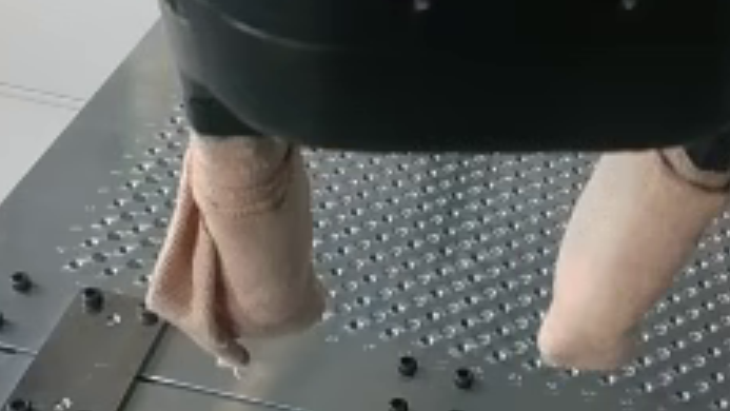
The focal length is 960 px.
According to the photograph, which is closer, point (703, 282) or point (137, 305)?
point (137, 305)

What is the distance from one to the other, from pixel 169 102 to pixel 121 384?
27.2cm

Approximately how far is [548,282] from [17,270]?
0.305 metres

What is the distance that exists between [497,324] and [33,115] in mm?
1523

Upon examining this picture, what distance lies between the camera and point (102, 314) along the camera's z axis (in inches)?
19.90

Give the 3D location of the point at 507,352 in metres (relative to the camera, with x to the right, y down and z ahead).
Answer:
(0.079, 0.081, 0.525)

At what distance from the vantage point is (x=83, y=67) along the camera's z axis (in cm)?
183.1

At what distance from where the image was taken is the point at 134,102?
684mm

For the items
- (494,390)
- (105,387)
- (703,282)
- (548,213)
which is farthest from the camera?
(548,213)

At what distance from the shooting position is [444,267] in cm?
57.8

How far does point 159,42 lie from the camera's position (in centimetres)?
75.8

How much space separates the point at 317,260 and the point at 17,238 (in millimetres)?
171

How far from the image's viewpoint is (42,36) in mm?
1806

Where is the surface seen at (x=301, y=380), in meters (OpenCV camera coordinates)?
(-0.032, 0.090, 0.490)

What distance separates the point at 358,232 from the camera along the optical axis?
1.953ft

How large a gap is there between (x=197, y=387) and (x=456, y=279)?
17.3 centimetres

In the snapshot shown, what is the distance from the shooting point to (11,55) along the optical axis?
72.76 inches

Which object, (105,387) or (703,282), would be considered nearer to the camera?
(105,387)

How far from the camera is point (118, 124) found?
66.0 centimetres

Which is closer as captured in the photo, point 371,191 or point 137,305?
point 137,305

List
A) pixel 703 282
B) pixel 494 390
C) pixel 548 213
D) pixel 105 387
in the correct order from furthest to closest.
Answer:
pixel 548 213, pixel 703 282, pixel 494 390, pixel 105 387

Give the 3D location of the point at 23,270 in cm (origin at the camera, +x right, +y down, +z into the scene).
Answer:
(-18.8, 3.6, 53.3)

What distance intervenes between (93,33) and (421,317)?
4.595 ft
